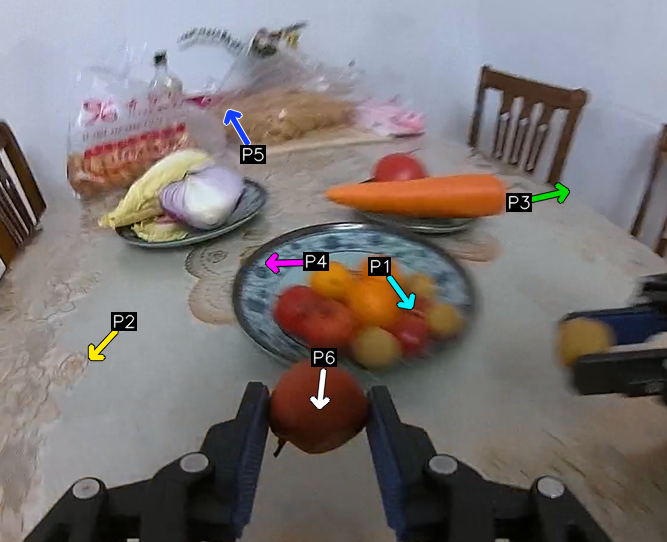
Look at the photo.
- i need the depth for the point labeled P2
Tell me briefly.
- The point labeled P2 sits about 21.6 cm away.
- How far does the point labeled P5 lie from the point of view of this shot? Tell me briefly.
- It's roughly 66.5 cm from the lens.
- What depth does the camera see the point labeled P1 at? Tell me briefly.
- Approximately 22.8 cm.
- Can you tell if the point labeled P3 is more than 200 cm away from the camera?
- no
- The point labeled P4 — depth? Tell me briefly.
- Looks like 29.2 cm.
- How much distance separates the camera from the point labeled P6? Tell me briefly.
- Maybe 10.9 cm.
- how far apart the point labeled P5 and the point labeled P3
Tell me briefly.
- Estimated: 116.2 cm.
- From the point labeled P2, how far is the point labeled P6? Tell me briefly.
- 20.1 cm
